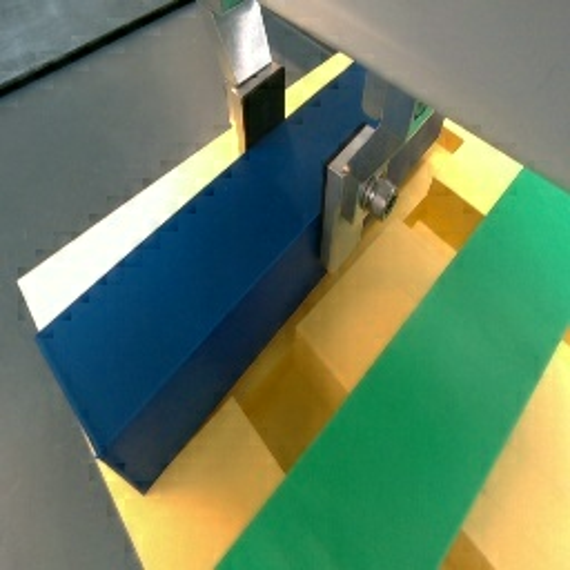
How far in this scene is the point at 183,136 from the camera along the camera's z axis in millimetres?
287

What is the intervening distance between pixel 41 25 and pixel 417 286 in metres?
0.38

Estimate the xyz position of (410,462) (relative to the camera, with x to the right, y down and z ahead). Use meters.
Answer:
(0.036, 0.036, 0.093)

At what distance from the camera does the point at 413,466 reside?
0.305 feet

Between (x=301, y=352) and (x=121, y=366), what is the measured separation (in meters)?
0.08

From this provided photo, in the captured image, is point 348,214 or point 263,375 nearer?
point 348,214

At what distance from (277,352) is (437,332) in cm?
6.2

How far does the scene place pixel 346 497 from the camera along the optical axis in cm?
9.0

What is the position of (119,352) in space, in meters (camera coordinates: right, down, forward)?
(-0.045, 0.014, 0.097)

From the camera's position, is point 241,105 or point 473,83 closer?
point 473,83

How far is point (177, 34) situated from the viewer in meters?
0.36

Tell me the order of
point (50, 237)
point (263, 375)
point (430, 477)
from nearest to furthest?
point (430, 477), point (263, 375), point (50, 237)

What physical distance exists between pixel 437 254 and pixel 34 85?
36.5 cm

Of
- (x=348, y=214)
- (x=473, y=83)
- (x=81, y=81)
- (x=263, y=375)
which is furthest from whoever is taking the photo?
(x=81, y=81)

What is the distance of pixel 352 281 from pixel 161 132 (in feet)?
0.69

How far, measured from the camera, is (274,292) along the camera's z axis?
120mm

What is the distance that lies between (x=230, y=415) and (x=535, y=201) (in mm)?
135

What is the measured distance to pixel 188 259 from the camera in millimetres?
112

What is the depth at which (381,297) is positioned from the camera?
0.493ft

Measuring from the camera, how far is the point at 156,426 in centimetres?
9.9

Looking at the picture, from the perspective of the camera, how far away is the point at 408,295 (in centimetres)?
15.0

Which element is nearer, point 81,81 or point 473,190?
point 473,190

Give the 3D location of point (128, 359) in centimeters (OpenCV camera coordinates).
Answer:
(-4.2, 1.6, 9.6)
